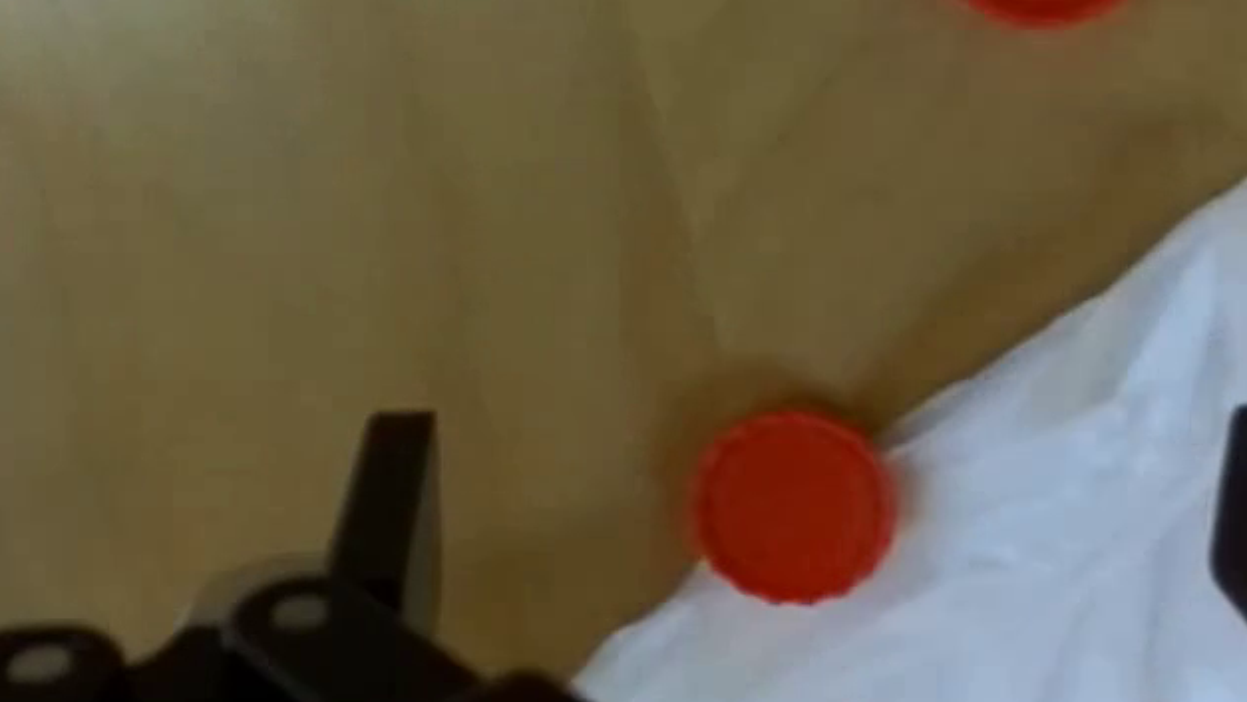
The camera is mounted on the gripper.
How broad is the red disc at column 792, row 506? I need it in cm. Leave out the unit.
3.2
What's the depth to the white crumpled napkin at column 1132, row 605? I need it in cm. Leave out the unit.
23.7
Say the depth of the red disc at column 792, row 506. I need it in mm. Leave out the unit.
227
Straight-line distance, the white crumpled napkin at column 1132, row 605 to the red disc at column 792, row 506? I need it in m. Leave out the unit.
0.060
